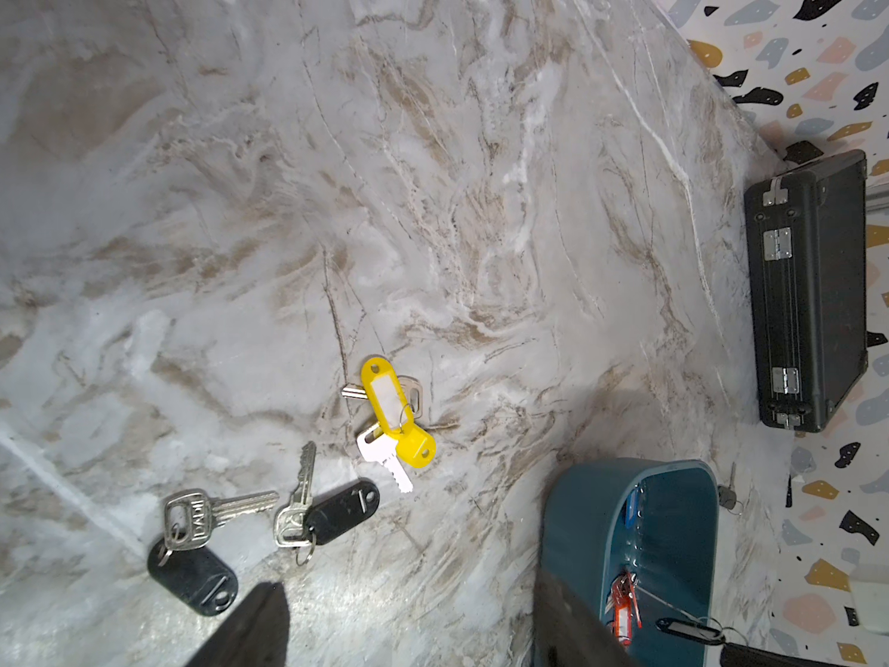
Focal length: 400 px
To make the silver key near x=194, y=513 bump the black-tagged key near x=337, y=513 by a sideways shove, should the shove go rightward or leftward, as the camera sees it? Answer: Rightward
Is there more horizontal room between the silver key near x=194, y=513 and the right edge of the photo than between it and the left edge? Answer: Yes
